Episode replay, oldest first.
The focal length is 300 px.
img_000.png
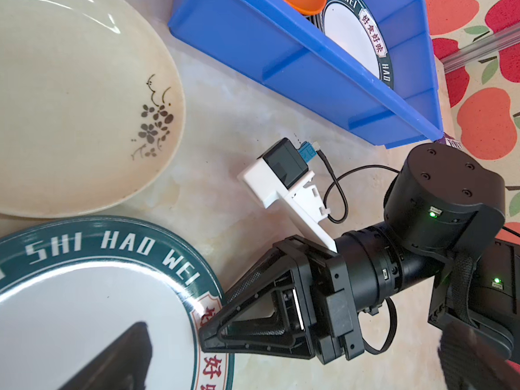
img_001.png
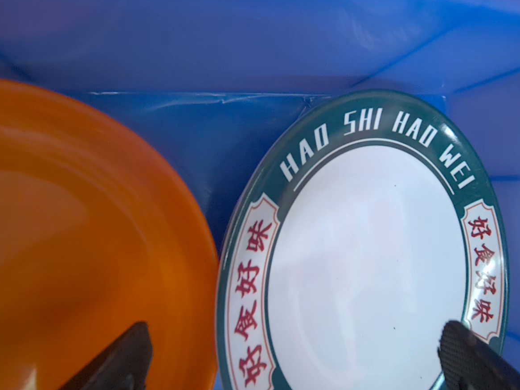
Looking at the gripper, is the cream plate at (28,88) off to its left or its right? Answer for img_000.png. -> left
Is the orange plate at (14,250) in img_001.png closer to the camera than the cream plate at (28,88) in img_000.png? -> yes
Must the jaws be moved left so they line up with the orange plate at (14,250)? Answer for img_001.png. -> yes
